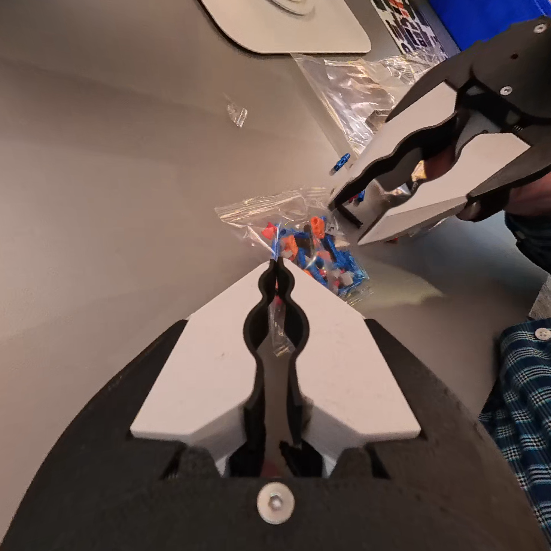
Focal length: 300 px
- additional distance the sticker sheet at (400, 20) beyond the surface at (51, 267) (cm): 33.9
- farther item, the blue bin at (482, 0) vs the surface at (405, 432): blue bin at (482, 0)
- range to the surface at (84, 292) (cm): 13.7
- the surface at (383, 370) z distance from camera (cm): 7.6
- the surface at (303, 220) vs the surface at (221, 247) farther: surface at (303, 220)
